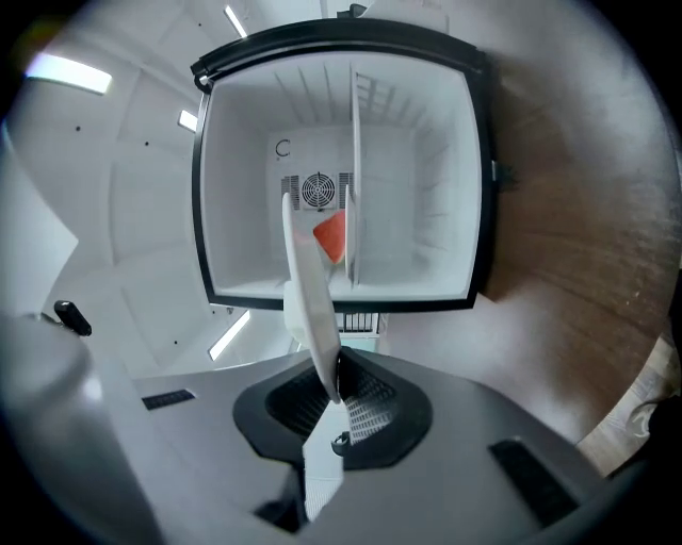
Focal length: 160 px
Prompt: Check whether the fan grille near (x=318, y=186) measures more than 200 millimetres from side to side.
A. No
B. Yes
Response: A.

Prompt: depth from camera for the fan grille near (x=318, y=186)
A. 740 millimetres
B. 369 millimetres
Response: B.

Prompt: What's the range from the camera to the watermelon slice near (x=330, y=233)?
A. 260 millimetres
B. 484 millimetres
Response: A.

